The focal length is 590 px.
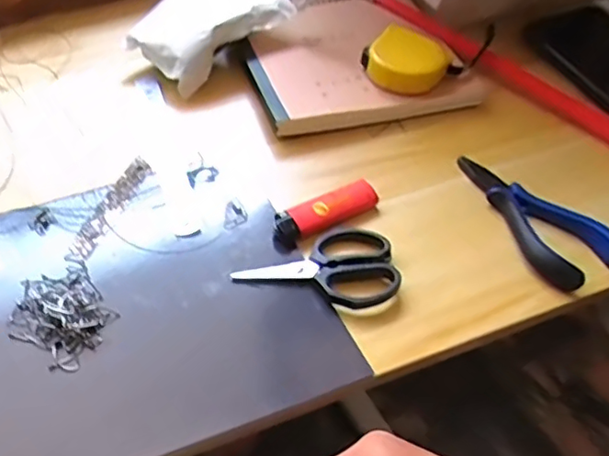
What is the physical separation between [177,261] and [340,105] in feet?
0.588

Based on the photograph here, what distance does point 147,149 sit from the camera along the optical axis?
17.16 inches

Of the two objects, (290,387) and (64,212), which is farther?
(64,212)

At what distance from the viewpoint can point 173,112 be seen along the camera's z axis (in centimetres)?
47.0

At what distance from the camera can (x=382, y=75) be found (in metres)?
0.482

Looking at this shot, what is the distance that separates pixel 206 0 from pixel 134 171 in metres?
0.169

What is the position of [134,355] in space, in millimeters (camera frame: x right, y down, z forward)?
(-100, 75, 332)

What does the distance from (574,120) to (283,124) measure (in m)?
0.224

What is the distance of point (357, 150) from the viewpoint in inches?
18.53

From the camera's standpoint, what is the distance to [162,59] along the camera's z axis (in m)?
0.479

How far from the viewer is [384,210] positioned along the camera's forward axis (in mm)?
421

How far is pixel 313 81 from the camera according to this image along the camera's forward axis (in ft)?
1.583

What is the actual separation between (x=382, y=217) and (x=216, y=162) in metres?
0.127

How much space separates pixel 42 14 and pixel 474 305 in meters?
0.445

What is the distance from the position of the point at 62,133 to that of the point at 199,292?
0.618 feet

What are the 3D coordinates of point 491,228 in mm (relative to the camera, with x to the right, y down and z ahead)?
(125, 2, 419)

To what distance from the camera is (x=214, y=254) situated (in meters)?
0.375

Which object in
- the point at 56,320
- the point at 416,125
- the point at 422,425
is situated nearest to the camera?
the point at 56,320

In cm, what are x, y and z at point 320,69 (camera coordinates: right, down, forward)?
(1.1, -12.7, 49.5)

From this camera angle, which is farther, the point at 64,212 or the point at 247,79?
the point at 247,79

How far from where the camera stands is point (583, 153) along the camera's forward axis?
49.8 cm

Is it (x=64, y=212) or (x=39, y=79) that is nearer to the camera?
(x=64, y=212)

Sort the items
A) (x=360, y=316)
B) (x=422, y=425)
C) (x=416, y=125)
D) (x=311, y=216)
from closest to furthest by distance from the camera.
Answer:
(x=360, y=316) < (x=311, y=216) < (x=416, y=125) < (x=422, y=425)
